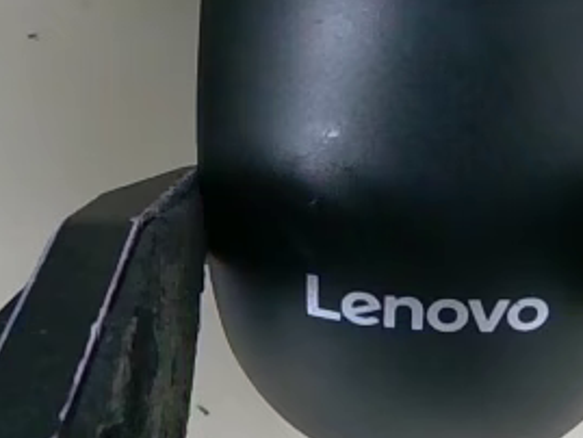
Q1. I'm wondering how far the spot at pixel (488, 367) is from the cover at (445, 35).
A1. approximately 37 millimeters

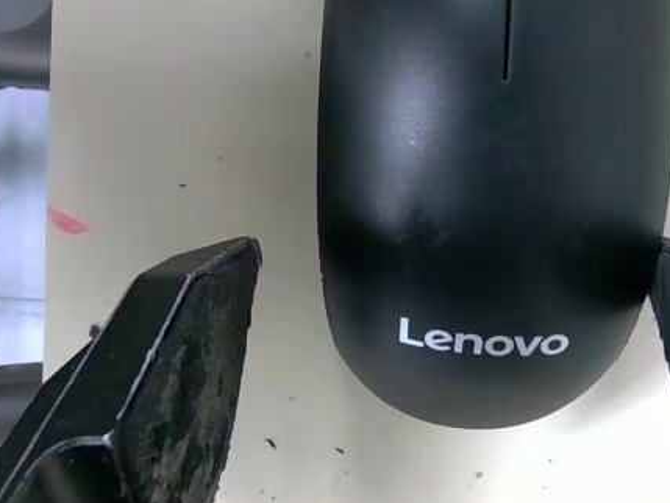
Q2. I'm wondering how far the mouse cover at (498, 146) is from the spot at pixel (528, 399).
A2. approximately 41 millimeters

